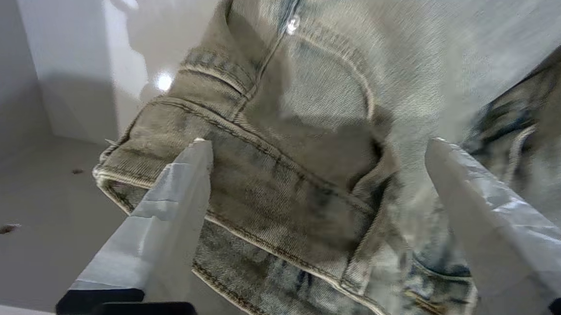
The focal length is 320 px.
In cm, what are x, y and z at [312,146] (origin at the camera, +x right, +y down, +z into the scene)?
(1.5, -0.5, 15.1)

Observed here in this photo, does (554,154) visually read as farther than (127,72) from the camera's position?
No

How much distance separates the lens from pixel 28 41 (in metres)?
0.24

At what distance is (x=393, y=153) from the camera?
6.30 inches

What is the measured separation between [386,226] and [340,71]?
0.265 feet

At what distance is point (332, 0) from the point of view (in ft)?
0.51

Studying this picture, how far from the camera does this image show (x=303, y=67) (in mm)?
164

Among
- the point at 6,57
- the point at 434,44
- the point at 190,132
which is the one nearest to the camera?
the point at 190,132

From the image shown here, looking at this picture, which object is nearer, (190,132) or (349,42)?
(190,132)

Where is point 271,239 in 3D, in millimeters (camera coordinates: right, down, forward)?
(-3, 32, 122)

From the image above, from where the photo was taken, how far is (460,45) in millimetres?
161

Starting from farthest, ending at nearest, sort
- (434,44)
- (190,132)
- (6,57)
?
1. (6,57)
2. (434,44)
3. (190,132)

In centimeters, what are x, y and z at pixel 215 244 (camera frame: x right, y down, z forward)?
(-3.1, 4.2, 15.1)

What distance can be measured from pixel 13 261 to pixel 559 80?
327 mm

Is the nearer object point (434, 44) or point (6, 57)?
point (434, 44)

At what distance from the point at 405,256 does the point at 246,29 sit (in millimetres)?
144

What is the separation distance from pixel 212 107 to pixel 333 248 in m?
0.08

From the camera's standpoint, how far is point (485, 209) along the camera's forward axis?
84 millimetres

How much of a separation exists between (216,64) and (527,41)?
0.17 meters

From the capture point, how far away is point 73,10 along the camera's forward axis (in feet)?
0.76

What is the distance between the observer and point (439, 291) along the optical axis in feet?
0.54

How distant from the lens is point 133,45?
0.24 metres

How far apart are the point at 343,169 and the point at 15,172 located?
25.2 centimetres
